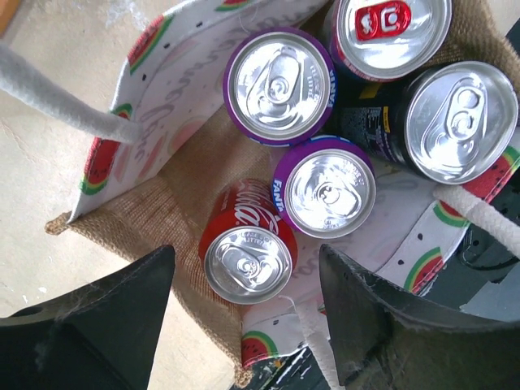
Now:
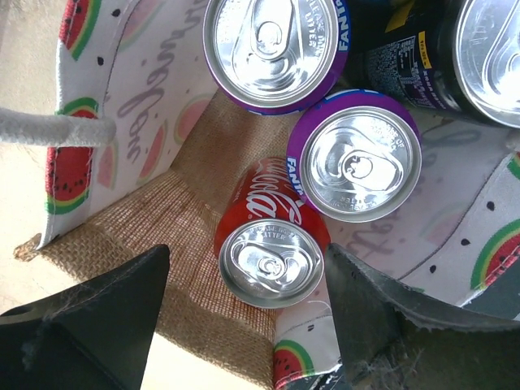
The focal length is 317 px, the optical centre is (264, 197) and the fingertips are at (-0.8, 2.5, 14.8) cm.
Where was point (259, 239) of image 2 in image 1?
[242, 243]
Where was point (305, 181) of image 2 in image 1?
[287, 200]
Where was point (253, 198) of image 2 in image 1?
[240, 209]
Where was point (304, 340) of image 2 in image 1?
[270, 331]
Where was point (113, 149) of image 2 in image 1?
[129, 148]
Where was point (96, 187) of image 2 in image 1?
[112, 178]
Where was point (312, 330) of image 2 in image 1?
[277, 324]
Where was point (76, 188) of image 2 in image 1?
[101, 175]
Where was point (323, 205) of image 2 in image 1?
[298, 222]
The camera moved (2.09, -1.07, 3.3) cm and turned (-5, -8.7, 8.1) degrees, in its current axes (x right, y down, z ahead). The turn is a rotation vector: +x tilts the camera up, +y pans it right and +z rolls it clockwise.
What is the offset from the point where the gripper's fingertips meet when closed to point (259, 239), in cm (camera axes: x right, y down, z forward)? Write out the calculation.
Match in image 1: (242, 243)
Lens distortion: small
Without the rotation = (242, 243) rotated by (5, 8.7, -8.1) degrees = (295, 214)
Parallax in x = 295 - 259 = 36 px
Pixels from centre = 295 - 264 = 31 px
Depth = (focal length × move right - pixels from centre × move ahead) / parallax = (317 × 2.09 - 31 × 3.3) / 36 = (662.53 - 102.3) / 36 = 560.23 / 36 = 15.6 cm
Right of the camera = (x - centre x) × depth / focal length = (259 - 264) × 15.6 / 317 = -0.2 cm
Down from the camera = (y - centre y) × depth / focal length = (239 - 197) × 15.6 / 317 = 2.1 cm
From the fingertips = (right, down, depth) - fingertips = (-0.2, 2.1, 15.6) - (-0.8, 2.5, 14.8) = (0.6, -0.4, 0.8) cm
If I closed now, would that point be between the fingertips? maybe
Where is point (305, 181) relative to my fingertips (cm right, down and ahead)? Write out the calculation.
Match in image 1: (287, 200)
Lens distortion: small
Without the rotation = (287, 200) rotated by (5, 8.7, -8.1) degrees = (335, 165)
Parallax in x = 335 - 305 = 30 px
Pixels from centre = 335 - 264 = 71 px
Depth = (focal length × move right - pixels from centre × move ahead) / parallax = (317 × 2.09 - 71 × 3.3) / 30 = (662.53 - 234.3) / 30 = 428.23 / 30 = 14.3 cm
Right of the camera = (x - centre x) × depth / focal length = (305 - 264) × 14.3 / 317 = 1.8 cm
Down from the camera = (y - centre y) × depth / focal length = (181 - 197) × 14.3 / 317 = -0.7 cm
From the fingertips = (right, down, depth) - fingertips = (1.8, -0.7, 14.3) - (-0.8, 2.5, 14.8) = (2.6, -3.2, -0.5) cm
If I closed now, would that point be between the fingertips? no
